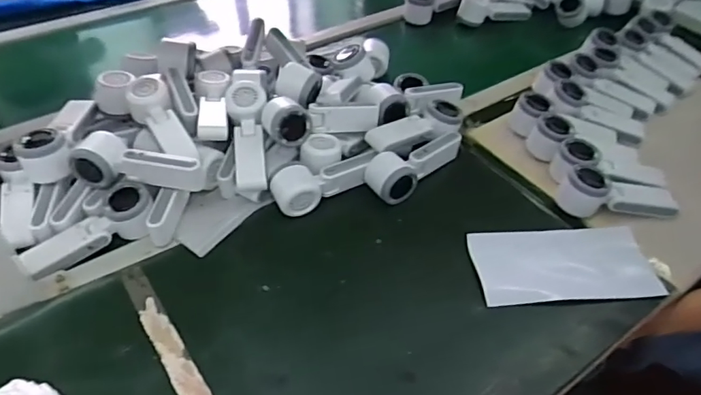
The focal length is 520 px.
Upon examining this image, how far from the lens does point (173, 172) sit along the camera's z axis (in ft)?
2.22

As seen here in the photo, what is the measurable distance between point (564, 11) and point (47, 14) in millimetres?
1062

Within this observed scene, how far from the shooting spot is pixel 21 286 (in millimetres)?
590

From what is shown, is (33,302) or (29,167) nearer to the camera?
(33,302)

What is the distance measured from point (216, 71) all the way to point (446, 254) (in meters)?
0.46

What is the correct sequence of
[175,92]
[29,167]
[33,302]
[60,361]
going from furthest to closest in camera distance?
[175,92], [29,167], [33,302], [60,361]

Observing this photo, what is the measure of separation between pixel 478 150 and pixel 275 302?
1.313 ft

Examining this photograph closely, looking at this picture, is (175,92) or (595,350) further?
(175,92)

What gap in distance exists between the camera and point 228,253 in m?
0.65

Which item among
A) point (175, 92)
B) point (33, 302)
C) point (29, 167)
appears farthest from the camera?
point (175, 92)

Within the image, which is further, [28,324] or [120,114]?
[120,114]

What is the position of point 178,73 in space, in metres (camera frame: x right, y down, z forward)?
(-0.252, -0.181, 0.768)

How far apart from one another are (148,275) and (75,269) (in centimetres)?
9.2

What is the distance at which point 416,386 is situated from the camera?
53.7cm

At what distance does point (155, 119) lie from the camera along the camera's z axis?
28.22 inches

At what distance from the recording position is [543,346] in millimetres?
576

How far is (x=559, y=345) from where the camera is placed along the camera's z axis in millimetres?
585

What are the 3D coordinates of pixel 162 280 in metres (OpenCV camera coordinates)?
(-0.222, 0.099, 0.620)

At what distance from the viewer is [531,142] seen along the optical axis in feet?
2.63

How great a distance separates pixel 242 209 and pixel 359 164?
170 mm

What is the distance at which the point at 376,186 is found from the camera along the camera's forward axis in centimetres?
71.2

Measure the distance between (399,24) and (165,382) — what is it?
0.88 metres

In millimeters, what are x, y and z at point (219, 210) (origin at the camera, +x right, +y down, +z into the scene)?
(-177, 18, 706)
